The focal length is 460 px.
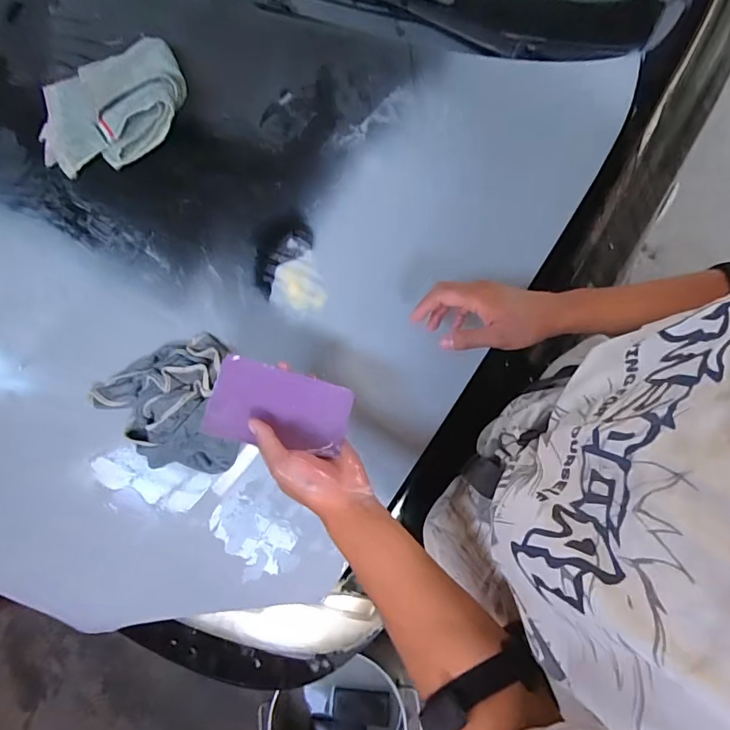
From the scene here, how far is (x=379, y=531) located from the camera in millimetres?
405

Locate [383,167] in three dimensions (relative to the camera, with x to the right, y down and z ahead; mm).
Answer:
(27, -285, 661)

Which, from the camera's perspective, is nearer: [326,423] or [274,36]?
[326,423]

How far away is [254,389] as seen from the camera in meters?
0.469

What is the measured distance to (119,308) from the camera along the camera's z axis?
65.3cm

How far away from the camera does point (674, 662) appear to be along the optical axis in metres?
0.166

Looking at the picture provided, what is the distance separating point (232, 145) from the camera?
686 millimetres

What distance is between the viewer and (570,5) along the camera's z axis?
2.275 feet

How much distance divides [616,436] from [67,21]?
1.086 metres

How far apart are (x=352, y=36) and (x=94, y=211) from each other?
47.3 centimetres

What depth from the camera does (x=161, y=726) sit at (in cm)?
130.7

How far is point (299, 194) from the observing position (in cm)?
64.4

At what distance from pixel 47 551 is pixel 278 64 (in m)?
0.786

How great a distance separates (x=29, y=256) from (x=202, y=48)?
418 millimetres

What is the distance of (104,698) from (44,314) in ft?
4.147

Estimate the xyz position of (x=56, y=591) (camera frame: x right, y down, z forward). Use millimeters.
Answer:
(-415, 305, 619)

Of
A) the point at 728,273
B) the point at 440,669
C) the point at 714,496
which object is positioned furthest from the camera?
the point at 728,273

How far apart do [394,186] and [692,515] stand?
583mm

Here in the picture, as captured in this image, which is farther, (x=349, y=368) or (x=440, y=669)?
(x=349, y=368)

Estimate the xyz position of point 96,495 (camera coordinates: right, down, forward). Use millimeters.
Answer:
(-377, 183, 645)

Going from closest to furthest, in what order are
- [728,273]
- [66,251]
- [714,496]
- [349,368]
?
[714,496], [728,273], [349,368], [66,251]

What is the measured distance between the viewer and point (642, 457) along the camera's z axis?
23.7 centimetres

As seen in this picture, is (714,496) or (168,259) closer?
(714,496)
